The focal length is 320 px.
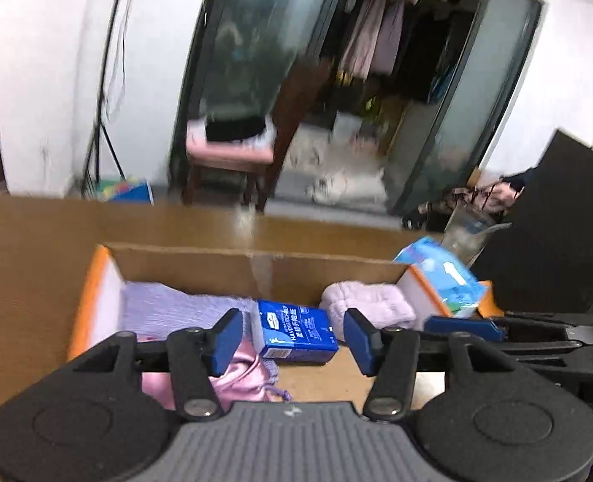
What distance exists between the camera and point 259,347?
10.17 inches

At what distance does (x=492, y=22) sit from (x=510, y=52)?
0.33 metres

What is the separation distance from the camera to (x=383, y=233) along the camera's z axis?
534 mm

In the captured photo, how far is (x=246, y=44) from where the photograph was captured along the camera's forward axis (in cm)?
147.3

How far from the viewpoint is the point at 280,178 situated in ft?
7.73

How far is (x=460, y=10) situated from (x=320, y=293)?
328.3 centimetres

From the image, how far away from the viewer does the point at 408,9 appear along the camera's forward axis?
90.06 inches

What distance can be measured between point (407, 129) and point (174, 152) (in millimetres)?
2530

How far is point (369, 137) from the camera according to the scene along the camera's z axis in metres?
3.49

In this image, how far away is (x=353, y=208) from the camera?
234.0 cm

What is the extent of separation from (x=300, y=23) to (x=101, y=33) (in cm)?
106.6

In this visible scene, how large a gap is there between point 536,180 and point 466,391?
56.4 cm

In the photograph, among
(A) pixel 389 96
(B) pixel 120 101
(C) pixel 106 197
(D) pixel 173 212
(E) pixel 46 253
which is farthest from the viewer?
(A) pixel 389 96

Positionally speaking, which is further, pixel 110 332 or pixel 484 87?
pixel 484 87

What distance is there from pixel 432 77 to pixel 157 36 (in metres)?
2.69

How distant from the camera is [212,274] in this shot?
0.930 ft

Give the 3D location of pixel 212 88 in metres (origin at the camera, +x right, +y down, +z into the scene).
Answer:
(-0.470, -0.859, 1.587)

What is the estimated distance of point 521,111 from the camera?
6.343 feet

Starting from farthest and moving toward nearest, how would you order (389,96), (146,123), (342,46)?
(389,96)
(342,46)
(146,123)

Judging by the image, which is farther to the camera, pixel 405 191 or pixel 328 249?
pixel 405 191

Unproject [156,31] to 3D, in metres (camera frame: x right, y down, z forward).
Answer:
(-0.666, -0.997, 1.148)

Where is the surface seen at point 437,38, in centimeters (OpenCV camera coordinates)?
(143.7, -204.7, 248.5)

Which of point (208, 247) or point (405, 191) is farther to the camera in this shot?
point (405, 191)
